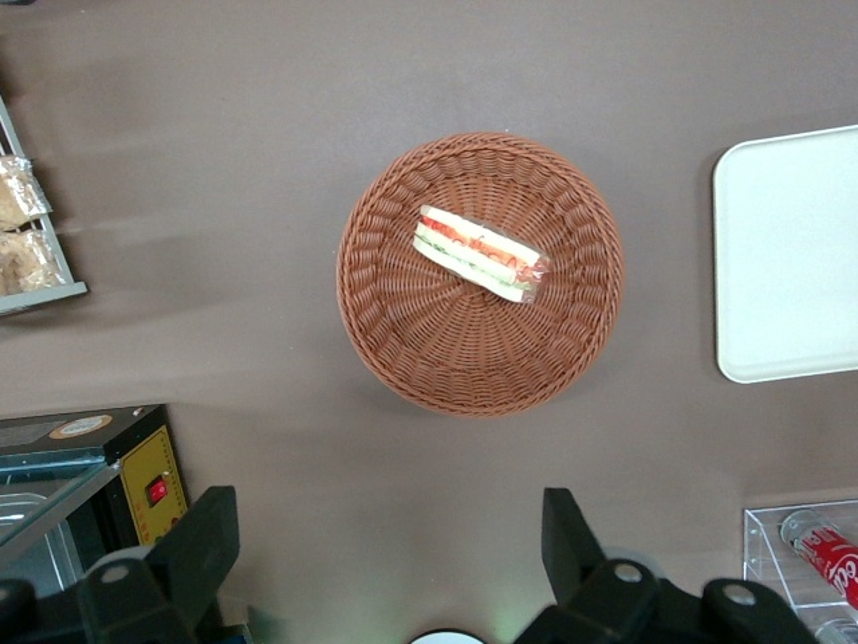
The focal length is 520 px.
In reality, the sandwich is 50 millimeters wide.
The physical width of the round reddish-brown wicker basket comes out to 289 millimeters.
